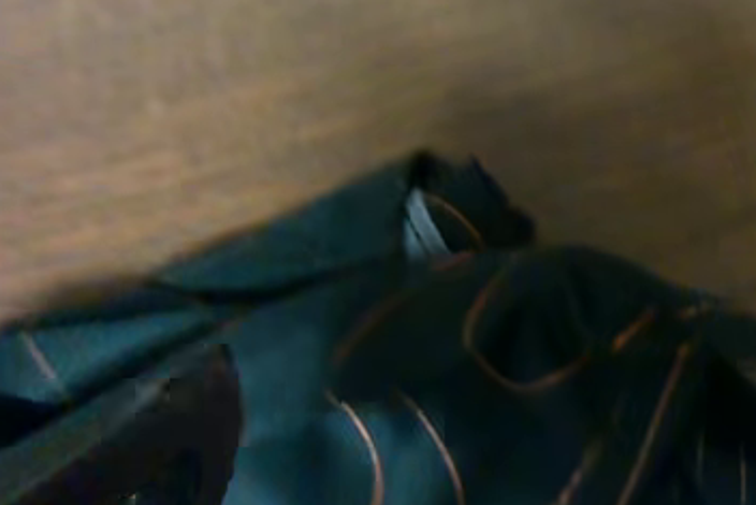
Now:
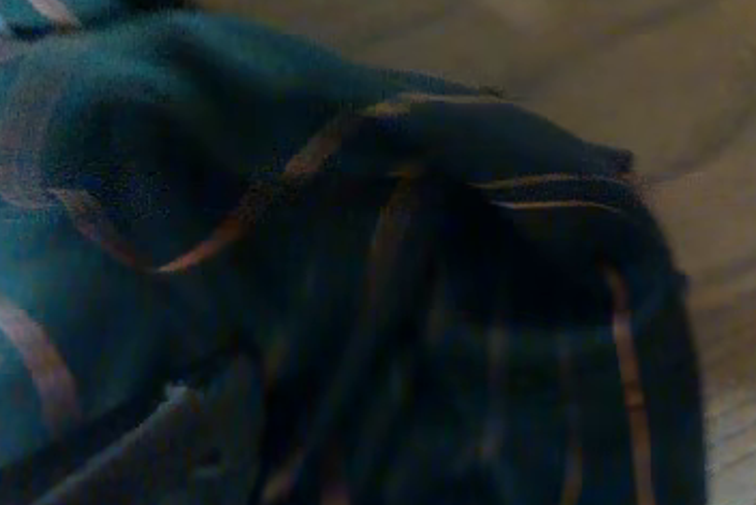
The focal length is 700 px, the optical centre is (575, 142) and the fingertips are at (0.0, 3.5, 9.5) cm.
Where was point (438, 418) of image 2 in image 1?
out of view
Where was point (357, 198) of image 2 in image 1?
[657, 364]
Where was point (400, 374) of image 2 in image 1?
[676, 487]
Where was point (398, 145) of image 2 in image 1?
[684, 333]
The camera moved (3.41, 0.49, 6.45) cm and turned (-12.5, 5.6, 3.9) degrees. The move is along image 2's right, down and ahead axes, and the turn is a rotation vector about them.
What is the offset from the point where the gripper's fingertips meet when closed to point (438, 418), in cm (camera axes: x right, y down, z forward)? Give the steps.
Match in image 1: out of view, so can't triangulate
Estimated depth ≈ 9.8 cm
Right of the camera = (x - centre x) * depth / focal length = (438 - 575) * 9.8 / 700 = -1.9 cm
Down from the camera = (y - centre y) * depth / focal length = (418 - 142) * 9.8 / 700 = 3.9 cm
From the fingertips = (right, down, depth) - fingertips = (-1.9, 3.9, 9.8) - (0.0, 3.5, 9.5) = (-1.9, 0.4, 0.3) cm
Between the fingers? yes
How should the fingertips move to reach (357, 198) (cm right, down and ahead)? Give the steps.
Match in image 1: (657, 364)
Lens distortion: small
Without the rotation = (657, 364) rotated by (12.5, -5.6, -3.9) degrees = (595, 200)
Shift in x = 595 - 357 = 238 px
Pixels from centre = 595 - 575 = 20 px
Depth = (focal length * move right - pixels from centre * move ahead) / shift = (700 * 3.41 - 20 * 6.45) / 238 = (2387 - 129) / 238 = 2258 / 238 = 9.5 cm
Right of the camera = (x - centre x) * depth / focal length = (357 - 575) * 9.5 / 700 = -3.0 cm
Down from the camera = (y - centre y) * depth / focal length = (198 - 142) * 9.5 / 700 = 0.8 cm
From the fingertips = (right, down, depth) - fingertips = (-3.0, 0.8, 9.5) - (0.0, 3.5, 9.5) = (-3.0, -2.7, 0.0) cm
Between the fingers? no
